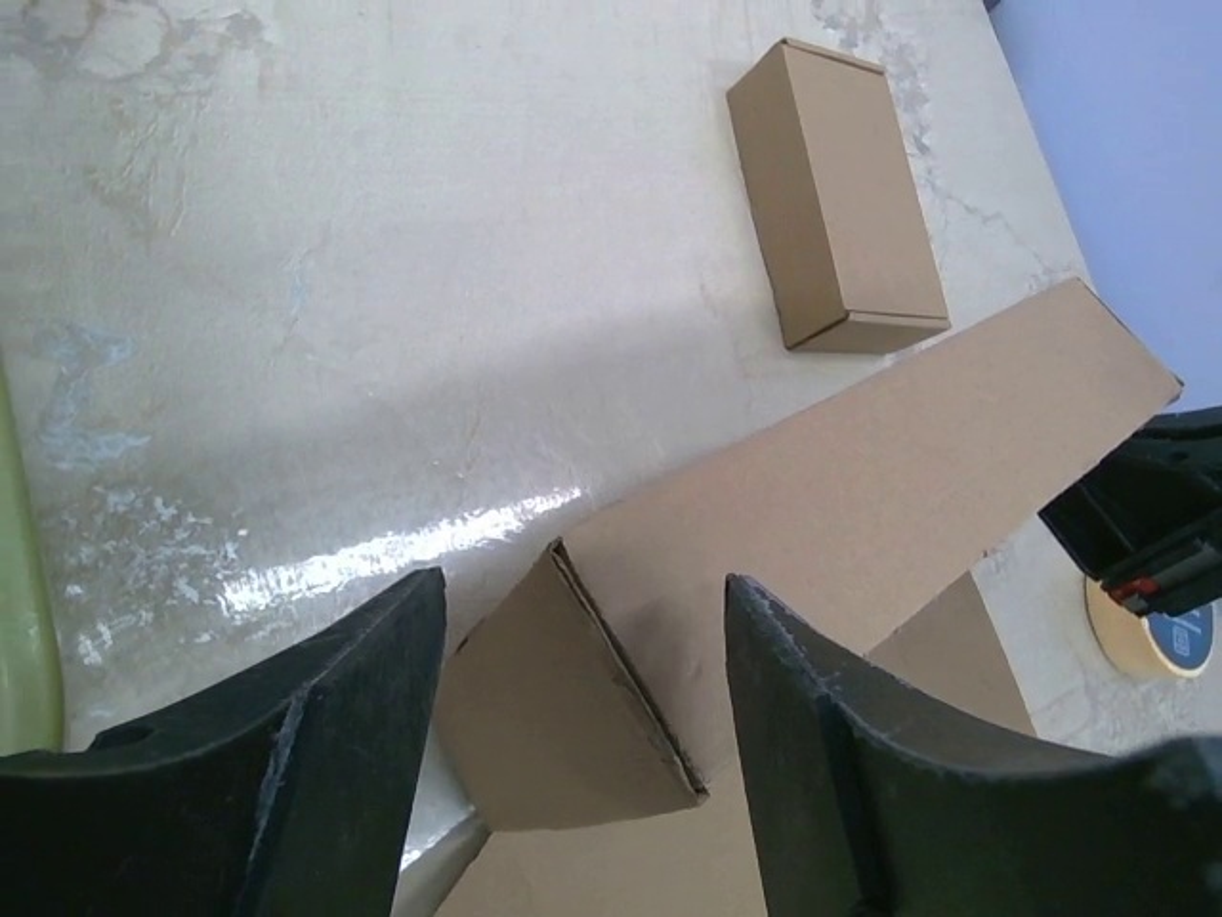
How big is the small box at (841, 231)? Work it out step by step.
Real size ≈ 19.4 cm
Endpoints: (793, 41), (872, 352)
Apparent size = √((872 − 793)² + (352 − 41)²) = 321 px
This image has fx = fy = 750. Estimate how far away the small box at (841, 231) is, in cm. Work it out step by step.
Distance from the camera = focal length × real size ÷ apparent size = 750 × 19.4 ÷ 321 = 45.3 cm
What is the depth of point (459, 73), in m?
0.38
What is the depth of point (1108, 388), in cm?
26.1
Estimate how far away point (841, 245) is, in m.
0.42
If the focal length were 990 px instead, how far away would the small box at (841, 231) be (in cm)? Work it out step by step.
Distance from the camera = focal length × real size ÷ apparent size = 990 × 19.4 ÷ 321 = 59.8 cm
